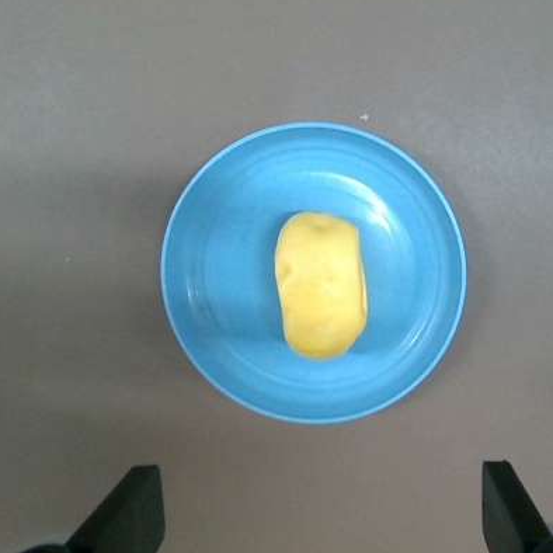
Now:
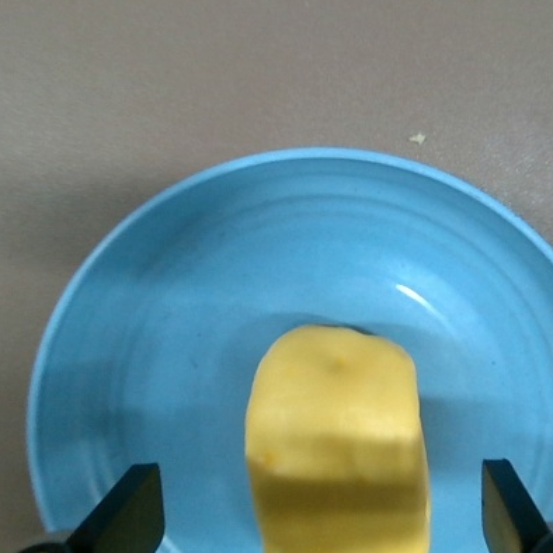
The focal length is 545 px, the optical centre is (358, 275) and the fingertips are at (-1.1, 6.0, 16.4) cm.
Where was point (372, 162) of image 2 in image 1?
[338, 129]
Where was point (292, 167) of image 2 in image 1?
[295, 132]
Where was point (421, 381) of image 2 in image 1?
[364, 244]
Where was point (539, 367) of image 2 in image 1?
[425, 236]
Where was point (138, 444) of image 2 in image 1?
[215, 279]
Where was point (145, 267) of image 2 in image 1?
[218, 187]
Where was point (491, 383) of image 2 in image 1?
[401, 244]
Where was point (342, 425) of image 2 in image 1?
[322, 254]
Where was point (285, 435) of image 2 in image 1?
[295, 259]
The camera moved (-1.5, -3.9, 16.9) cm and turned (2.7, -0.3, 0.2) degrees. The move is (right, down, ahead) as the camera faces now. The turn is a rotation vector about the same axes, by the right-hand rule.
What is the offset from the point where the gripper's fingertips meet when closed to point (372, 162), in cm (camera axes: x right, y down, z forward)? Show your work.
Match in image 1: (338, 129)
Lens distortion: small
With the camera's turn undone = (338, 129) rotated by (-2.7, 0.3, -0.2) degrees = (341, 156)
Shift in x = 341 - 372 = -31 px
Pixels from centre = 341 - 358 = -17 px
Depth = (focal length × move right - pixels from centre × move ahead) / shift = (545 × (-1.5) - (-17) × 16.9) / (-31) = (-817.5 - (-287.3)) / (-31) = -530.2 / (-31) = 17.1 cm
Right of the camera = (x - centre x) × depth / focal length = (372 - 358) × 17.1 / 545 = 0.4 cm
Down from the camera = (y - centre y) × depth / focal length = (162 - 275) × 17.1 / 545 = -3.5 cm
From the fingertips = (right, down, depth) - fingertips = (0.4, -3.5, 17.1) - (-1.1, 6.0, 16.4) = (1.5, -9.5, 0.7) cm
Between the fingers? no
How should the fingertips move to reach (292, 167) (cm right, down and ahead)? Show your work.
Match in image 1: (295, 132)
Lens distortion: small
With the camera's turn undone = (295, 132) rotated by (-2.7, 0.3, -0.2) degrees = (298, 159)
Shift in y = 159 - 167 = -8 px, too small to triangulate
Depth ≈ 17.2 cm
Right of the camera = (x - centre x) × depth / focal length = (292 - 358) × 17.2 / 545 = -2.1 cm
Down from the camera = (y - centre y) × depth / focal length = (167 - 275) × 17.2 / 545 = -3.4 cm
From the fingertips = (right, down, depth) - fingertips = (-2.1, -3.4, 17.2) - (-1.1, 6.0, 16.4) = (-1.0, -9.4, 0.8) cm
Between the fingers? no
